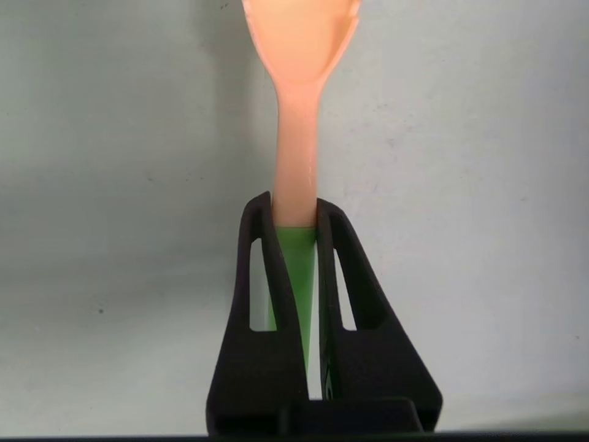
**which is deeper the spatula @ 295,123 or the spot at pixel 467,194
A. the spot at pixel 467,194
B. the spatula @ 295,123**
A

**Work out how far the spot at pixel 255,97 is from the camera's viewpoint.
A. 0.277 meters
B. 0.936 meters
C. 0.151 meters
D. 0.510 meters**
C

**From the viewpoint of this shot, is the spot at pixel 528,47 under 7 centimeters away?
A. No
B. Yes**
A

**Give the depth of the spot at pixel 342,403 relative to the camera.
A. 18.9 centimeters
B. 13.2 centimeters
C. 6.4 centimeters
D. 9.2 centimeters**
C

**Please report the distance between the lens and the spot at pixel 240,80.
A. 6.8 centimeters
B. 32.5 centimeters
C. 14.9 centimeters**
C

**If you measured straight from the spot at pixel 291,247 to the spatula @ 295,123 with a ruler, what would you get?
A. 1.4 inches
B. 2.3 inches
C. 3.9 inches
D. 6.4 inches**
A

